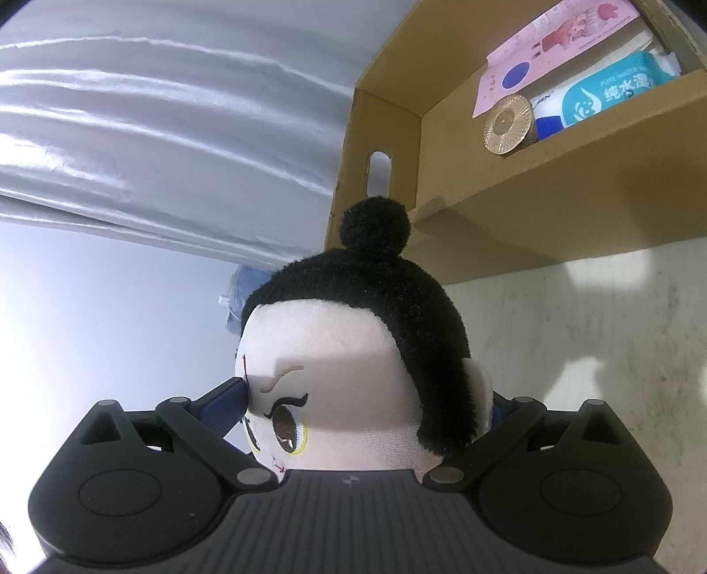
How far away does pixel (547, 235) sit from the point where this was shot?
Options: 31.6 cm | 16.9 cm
16.9 cm
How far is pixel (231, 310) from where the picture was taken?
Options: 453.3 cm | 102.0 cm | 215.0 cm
102.0 cm
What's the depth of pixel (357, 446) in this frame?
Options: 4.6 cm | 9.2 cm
9.2 cm
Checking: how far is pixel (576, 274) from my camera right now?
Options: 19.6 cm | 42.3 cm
19.6 cm
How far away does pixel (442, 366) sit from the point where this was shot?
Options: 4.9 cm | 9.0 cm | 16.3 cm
9.0 cm
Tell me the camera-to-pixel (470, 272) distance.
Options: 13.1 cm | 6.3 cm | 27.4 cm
27.4 cm
